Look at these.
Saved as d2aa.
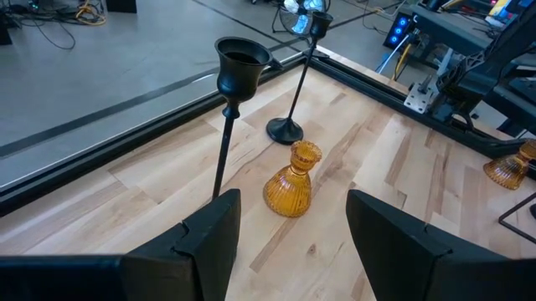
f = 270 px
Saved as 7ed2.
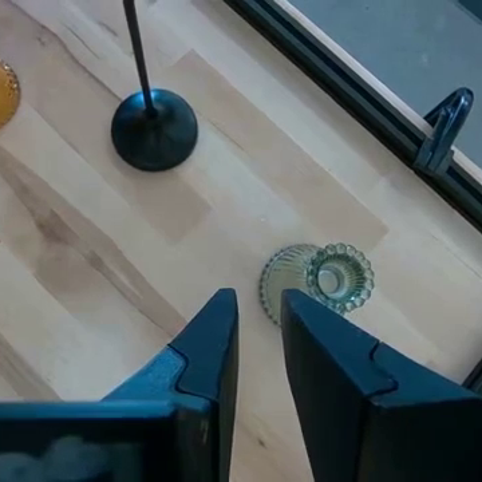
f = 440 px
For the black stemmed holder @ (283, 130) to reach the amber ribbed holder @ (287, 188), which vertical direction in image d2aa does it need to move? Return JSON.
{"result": "down"}

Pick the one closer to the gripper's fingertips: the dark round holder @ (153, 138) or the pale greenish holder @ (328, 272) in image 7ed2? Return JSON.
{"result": "pale greenish holder"}

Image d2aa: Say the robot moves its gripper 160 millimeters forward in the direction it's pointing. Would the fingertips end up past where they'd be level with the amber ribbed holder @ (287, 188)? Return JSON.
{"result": false}

